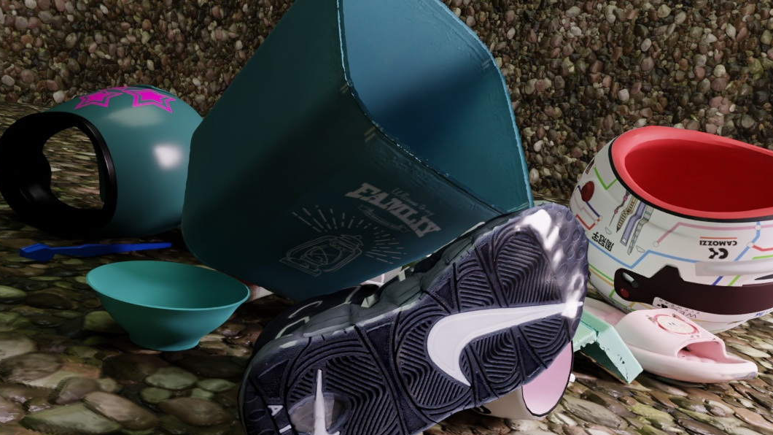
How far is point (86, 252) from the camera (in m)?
0.72
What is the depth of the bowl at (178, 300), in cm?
52.5
